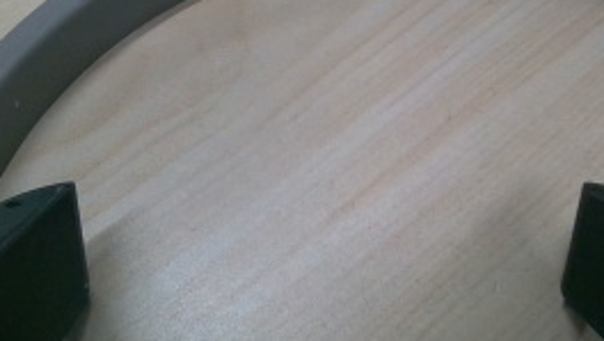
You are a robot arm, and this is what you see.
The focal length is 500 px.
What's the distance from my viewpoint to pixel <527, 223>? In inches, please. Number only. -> 4.2
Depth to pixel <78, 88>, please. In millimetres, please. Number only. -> 116
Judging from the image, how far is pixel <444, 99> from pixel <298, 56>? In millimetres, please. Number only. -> 37
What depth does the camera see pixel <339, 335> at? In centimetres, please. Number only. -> 9.4
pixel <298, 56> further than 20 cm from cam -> no
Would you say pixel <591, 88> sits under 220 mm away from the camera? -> yes
